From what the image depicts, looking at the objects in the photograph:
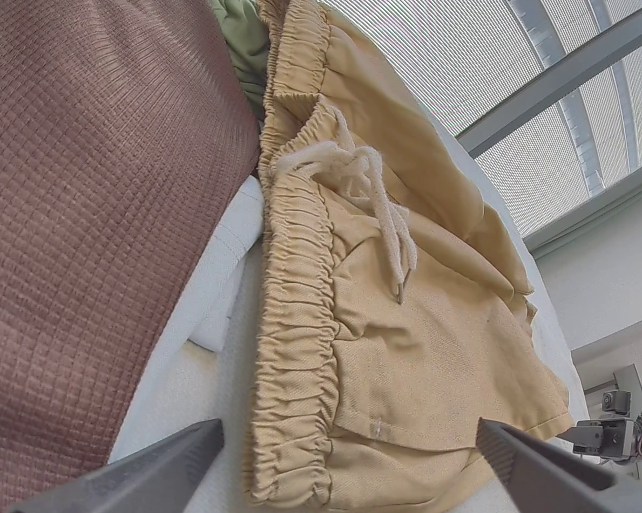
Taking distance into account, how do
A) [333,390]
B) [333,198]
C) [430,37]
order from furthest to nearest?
[430,37] > [333,198] > [333,390]

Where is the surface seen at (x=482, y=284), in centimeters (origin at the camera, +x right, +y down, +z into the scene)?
(16.1, 2.5, 25.2)

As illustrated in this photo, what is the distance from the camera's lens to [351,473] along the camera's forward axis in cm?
7.9

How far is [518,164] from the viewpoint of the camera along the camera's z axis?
4.381 ft

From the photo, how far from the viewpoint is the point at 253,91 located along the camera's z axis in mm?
163

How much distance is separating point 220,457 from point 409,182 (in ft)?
0.66

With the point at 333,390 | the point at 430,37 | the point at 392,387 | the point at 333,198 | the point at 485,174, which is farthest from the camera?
the point at 485,174

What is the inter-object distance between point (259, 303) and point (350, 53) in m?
0.15

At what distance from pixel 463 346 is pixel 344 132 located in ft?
0.54

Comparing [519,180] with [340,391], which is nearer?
[340,391]

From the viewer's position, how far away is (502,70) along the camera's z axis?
1042mm

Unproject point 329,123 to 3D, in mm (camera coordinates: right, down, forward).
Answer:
(4, -69, 139)

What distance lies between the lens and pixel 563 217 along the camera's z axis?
59.17 inches

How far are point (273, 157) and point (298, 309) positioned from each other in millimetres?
77

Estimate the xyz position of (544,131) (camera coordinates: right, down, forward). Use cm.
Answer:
(116.0, -70.3, 115.9)

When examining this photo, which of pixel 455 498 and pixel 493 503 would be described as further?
pixel 493 503

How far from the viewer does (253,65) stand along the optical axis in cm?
16.2

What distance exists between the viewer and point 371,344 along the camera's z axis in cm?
11.6

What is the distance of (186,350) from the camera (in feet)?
0.27

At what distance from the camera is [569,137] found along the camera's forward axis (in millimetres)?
1151

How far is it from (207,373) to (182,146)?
7.7cm

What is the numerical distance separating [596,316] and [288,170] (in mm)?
2205

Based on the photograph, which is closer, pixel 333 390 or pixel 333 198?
pixel 333 390
